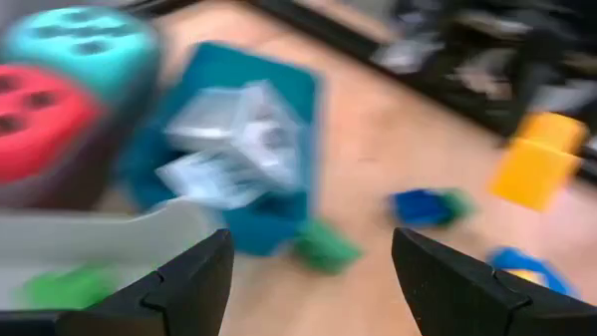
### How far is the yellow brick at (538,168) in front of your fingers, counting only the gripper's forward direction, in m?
0.088 m

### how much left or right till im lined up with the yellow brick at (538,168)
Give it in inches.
5.7 in to the right

